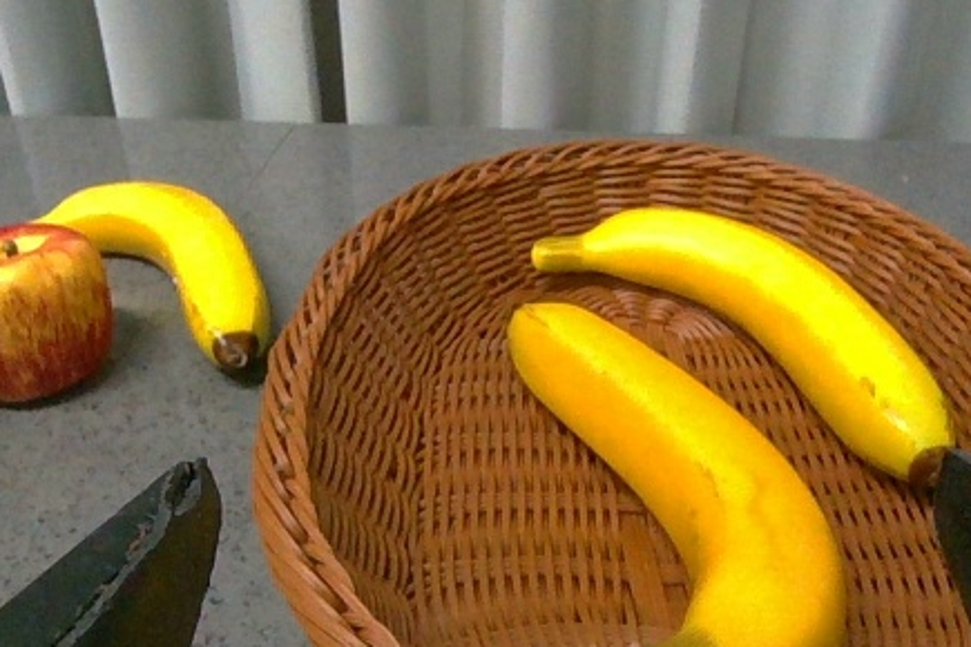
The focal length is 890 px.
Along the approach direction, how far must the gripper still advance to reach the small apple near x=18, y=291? 21.3 centimeters ahead.
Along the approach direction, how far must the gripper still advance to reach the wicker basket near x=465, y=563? 11.4 centimeters ahead.
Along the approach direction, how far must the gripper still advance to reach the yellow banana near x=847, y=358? 18.1 centimeters ahead.
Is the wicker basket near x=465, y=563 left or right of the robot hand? The wicker basket near x=465, y=563? left.
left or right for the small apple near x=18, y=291 Left, judging by the image.
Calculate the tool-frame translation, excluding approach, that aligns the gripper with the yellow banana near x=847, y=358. Go 12.1 centimeters to the right and 11.1 centimeters down.
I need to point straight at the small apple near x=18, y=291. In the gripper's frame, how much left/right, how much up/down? Aligning the claw with the small apple near x=18, y=291 in gripper coordinates takes 18.4 centimeters to the left and 10.3 centimeters down.
